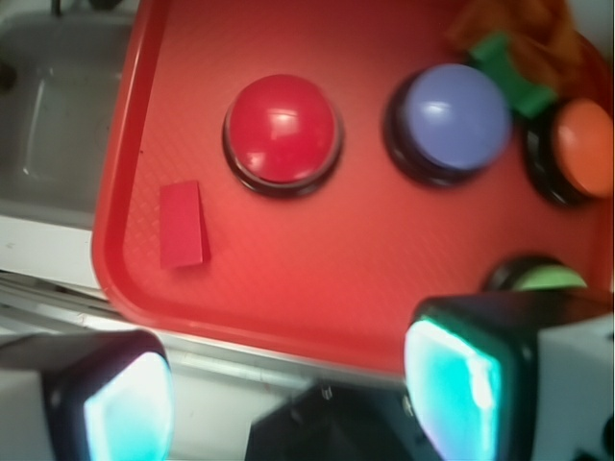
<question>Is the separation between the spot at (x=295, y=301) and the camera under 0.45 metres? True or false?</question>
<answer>True.</answer>
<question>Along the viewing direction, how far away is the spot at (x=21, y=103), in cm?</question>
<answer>I'd say 24.9 centimetres.</answer>
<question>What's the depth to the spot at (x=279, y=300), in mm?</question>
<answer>236 millimetres from the camera.</answer>
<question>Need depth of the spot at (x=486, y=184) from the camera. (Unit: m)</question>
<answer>0.238 metres, roughly.</answer>
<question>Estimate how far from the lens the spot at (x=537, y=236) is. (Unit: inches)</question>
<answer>9.4 inches.</answer>
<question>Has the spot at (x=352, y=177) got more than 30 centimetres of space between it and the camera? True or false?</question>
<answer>False.</answer>
